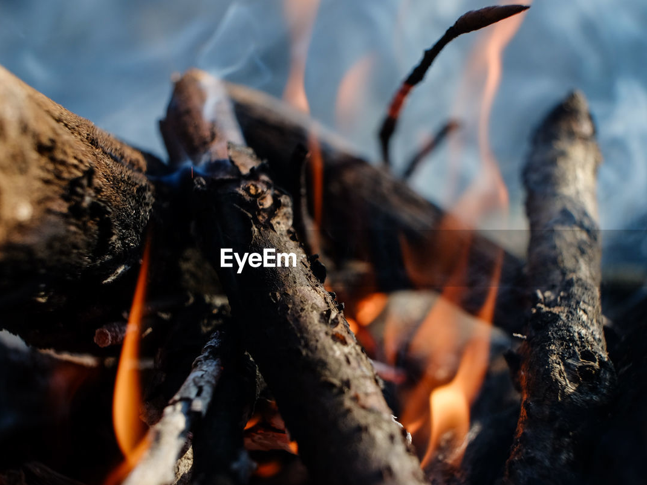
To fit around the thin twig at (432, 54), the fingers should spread 5 mm.
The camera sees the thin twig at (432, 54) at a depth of 222 mm.
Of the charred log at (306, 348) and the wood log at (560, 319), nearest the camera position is the charred log.
